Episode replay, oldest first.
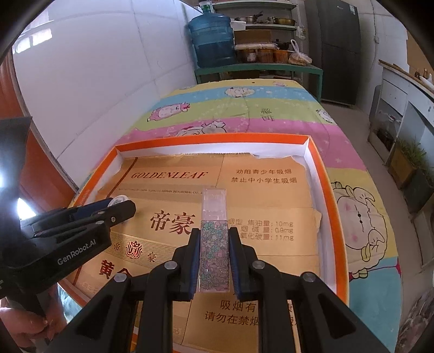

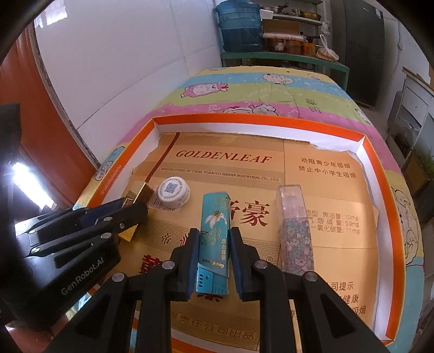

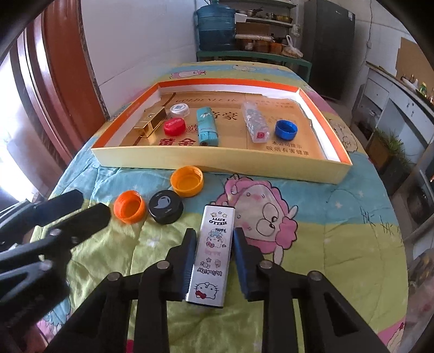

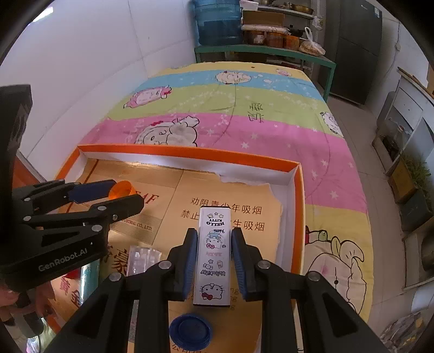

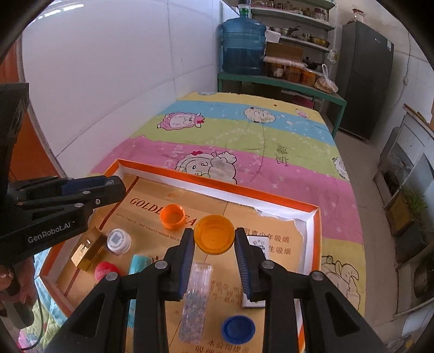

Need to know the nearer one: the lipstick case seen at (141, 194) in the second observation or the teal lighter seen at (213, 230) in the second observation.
the teal lighter
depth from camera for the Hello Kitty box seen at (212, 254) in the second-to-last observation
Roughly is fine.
~0.11 m
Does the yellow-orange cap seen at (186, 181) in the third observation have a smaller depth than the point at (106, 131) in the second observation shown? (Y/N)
Y
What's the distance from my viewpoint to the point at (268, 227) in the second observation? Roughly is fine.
~0.13 m
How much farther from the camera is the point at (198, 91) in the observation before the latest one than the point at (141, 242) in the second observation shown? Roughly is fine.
0.15 m
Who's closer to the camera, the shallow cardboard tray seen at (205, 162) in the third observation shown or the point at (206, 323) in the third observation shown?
the point at (206, 323) in the third observation shown
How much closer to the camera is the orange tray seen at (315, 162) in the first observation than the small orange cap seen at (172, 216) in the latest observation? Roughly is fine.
0.04 m
